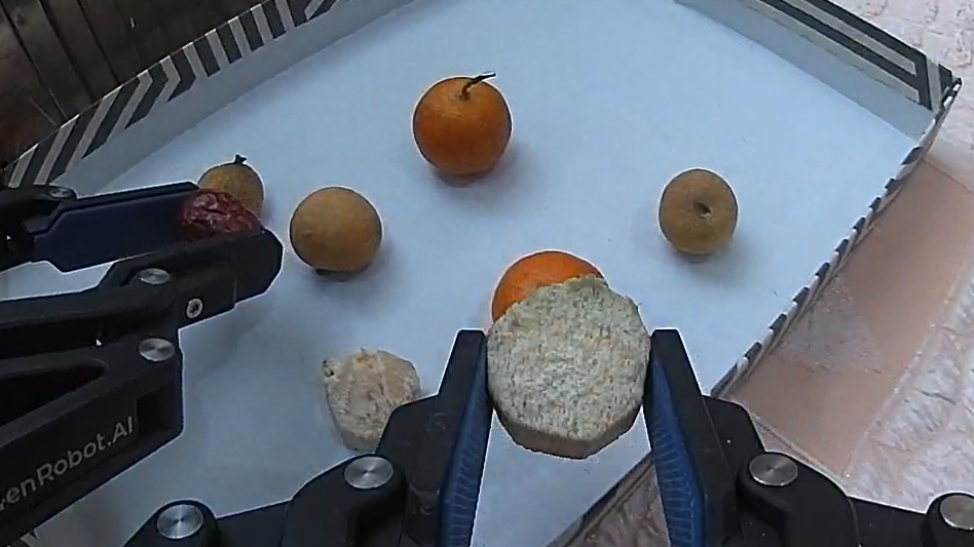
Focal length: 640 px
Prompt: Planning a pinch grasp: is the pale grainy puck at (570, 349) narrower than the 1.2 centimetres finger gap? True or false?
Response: False

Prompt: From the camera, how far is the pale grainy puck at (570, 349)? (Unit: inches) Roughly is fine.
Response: Close to 4 inches.

